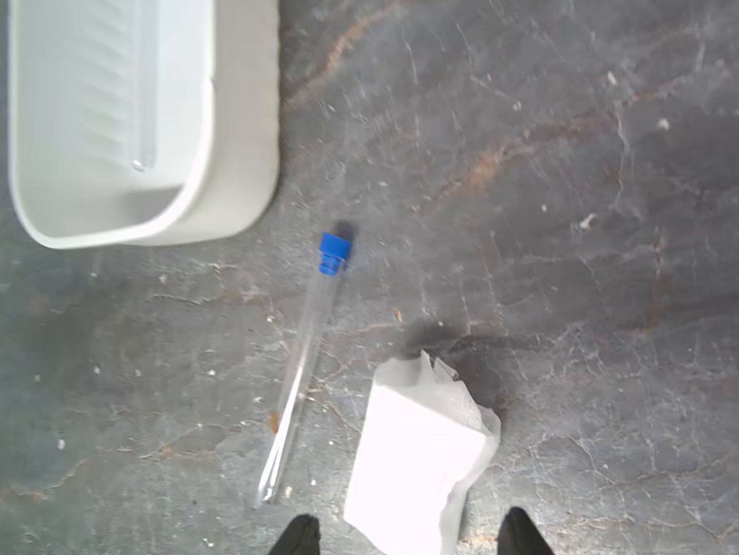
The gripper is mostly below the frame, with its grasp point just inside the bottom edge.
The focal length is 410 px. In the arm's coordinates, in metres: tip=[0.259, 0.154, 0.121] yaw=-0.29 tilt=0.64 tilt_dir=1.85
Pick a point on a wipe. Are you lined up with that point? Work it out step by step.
Wipe: pixel (430, 436)
Going straight down, the gripper lands at: (475, 461)
Offset right in the image ≈ -0.018 m
Offset up in the image ≈ 0.009 m
Image right, in the arm's axes = (cos(yaw), sin(yaw)) = (cos(-0.29), sin(-0.29)) = (0.958, -0.286)
Image up, in the arm's axes = (-sin(yaw), cos(yaw)) = (0.286, 0.958)
Move = offset right × image right + offset up × image up = -0.018 × (0.958, -0.286) + 0.009 × (0.286, 0.958) = (-0.015, 0.014) m
New position = tip + move = (0.259, 0.154) + (-0.015, 0.014) = (0.244, 0.168) m
Distance to move = √((-0.015)² + 0.014²) = 0.021 m
Lined up (within 0.02 m)? 0.021 ≥ 0.02, so no
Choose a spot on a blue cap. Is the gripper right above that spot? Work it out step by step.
Blue cap: pixel (333, 245)
Going straight down, the gripper lands at: (475, 461)
Offset right in the image ≈ -0.081 m
Offset up in the image ≈ 0.095 m
Image right, in the arm's axes = (cos(yaw), sin(yaw)) = (cos(-0.29), sin(-0.29)) = (0.958, -0.286)
Image up, in the arm's axes = (-sin(yaw), cos(yaw)) = (0.286, 0.958)
Move = offset right × image right + offset up × image up = -0.081 × (0.958, -0.286) + 0.095 × (0.286, 0.958) = (-0.050, 0.114) m
New position = tip + move = (0.259, 0.154) + (-0.050, 0.114) = (0.209, 0.268) m
Distance to move = √((-0.050)² + 0.114²) = 0.124 m
Lined up (within 0.02 m)? 0.124 ≥ 0.02, so no
